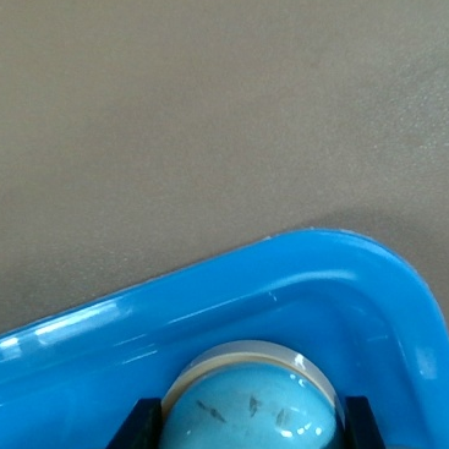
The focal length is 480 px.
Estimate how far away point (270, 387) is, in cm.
13.6
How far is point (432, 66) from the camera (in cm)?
15.9
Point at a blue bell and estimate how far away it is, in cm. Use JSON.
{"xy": [250, 439], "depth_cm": 12.8}
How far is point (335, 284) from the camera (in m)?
0.140
